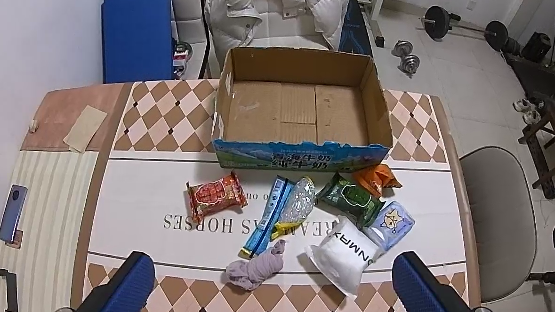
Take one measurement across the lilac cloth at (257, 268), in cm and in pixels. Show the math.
Actual size ≈ 10.3 cm
Opposite edges: (227, 283), (283, 257)
Size in pixels = √((283 − 227)² + (283 − 257)²) = 62 px
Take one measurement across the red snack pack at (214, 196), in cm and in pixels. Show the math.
Actual size ≈ 9.9 cm
Opposite edges: (190, 206), (241, 186)
Size in pixels = √((241 − 190)² + (206 − 186)²) = 55 px
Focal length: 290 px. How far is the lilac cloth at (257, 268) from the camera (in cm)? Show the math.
Depth = focal length × actual size / size in pixels = 290 × 10.3 / 62 = 48.2 cm
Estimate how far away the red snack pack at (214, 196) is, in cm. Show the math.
Depth = focal length × actual size / size in pixels = 290 × 9.9 / 55 = 52.2 cm
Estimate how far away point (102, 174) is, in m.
0.54
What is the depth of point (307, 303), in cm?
44.6
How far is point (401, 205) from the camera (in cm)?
50.3
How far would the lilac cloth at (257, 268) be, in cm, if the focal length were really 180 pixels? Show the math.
Depth = focal length × actual size / size in pixels = 180 × 10.3 / 62 = 29.9 cm
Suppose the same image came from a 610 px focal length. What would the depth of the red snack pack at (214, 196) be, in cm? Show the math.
Depth = focal length × actual size / size in pixels = 610 × 9.9 / 55 = 109.8 cm
